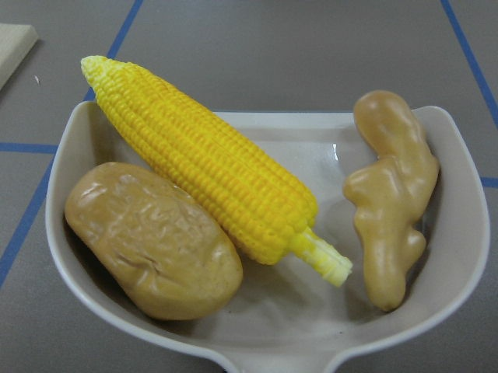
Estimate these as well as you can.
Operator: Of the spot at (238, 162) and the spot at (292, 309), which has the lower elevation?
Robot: the spot at (292, 309)
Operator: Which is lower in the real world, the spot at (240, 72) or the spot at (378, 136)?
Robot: the spot at (240, 72)
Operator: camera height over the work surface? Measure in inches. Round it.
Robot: 9 inches
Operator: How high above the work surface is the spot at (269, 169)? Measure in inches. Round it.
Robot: 3 inches
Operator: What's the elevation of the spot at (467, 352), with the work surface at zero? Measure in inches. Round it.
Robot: 0 inches
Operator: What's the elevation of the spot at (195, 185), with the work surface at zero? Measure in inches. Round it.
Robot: 3 inches
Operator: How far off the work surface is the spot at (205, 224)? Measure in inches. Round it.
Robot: 4 inches
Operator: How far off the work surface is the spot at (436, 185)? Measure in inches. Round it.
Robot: 2 inches
